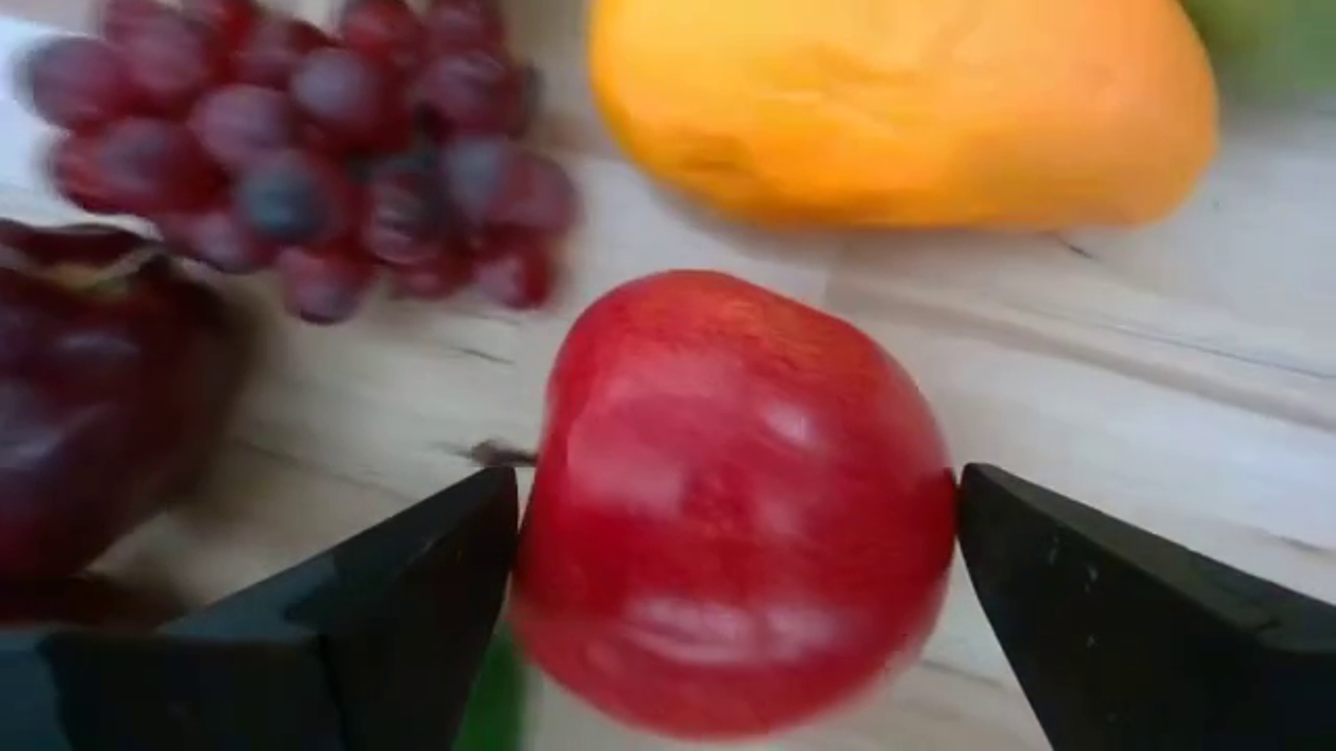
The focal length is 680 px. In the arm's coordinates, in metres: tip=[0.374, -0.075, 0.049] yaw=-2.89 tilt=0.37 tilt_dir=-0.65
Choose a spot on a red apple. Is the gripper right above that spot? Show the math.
Red apple: pixel (729, 501)
Where the gripper would land: (734, 493)
Error right in the picture ≈ 0.002 m
Error up in the picture ≈ 0.003 m
Picture right, in the arm's axes = (cos(yaw), sin(yaw)) = (cos(-2.89), sin(-2.89)) = (-0.969, -0.249)
Picture up, in the arm's axes = (-sin(yaw), cos(yaw)) = (0.249, -0.969)
Move = error right * picture right + error up * picture up = 0.002 * (-0.969, -0.249) + 0.003 * (0.249, -0.969) = (-0.001, -0.003) m
Target = tip + move = (0.374, -0.075) + (-0.001, -0.003) = (0.373, -0.078) m
Distance to move = sqrt((-0.001)^2 + (-0.003)^2) = 0.003 m
Lined up (within 0.02 m)? 0.003 < 0.02, so yes
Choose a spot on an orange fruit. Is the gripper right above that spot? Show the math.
Orange fruit: pixel (898, 105)
Where the gripper would land: (734, 493)
Error right in the picture ≈ 0.025 m
Error up in the picture ≈ 0.064 m
Picture right, in the arm's axes = (cos(yaw), sin(yaw)) = (cos(-2.89), sin(-2.89)) = (-0.969, -0.249)
Picture up, in the arm's axes = (-sin(yaw), cos(yaw)) = (0.249, -0.969)
Move = error right * picture right + error up * picture up = 0.025 * (-0.969, -0.249) + 0.064 * (0.249, -0.969) = (-0.008, -0.068) m
Target = tip + move = (0.374, -0.075) + (-0.008, -0.068) = (0.366, -0.143) m
Distance to move = sqrt((-0.008)^2 + (-0.068)^2) = 0.068 m
Lined up (within 0.02 m)? 0.068 >= 0.02, so no
